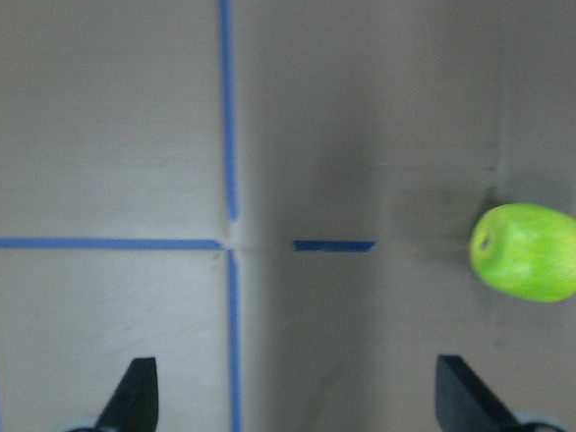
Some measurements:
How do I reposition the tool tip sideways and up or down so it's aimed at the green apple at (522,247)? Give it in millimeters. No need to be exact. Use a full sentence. The planar move that aligns the end effector with the green apple at (522,247) is 180 mm to the right and 2 mm up.
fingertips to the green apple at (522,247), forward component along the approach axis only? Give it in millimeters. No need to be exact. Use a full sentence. The approach depth from the fingertips to the green apple at (522,247) is about 178 mm.
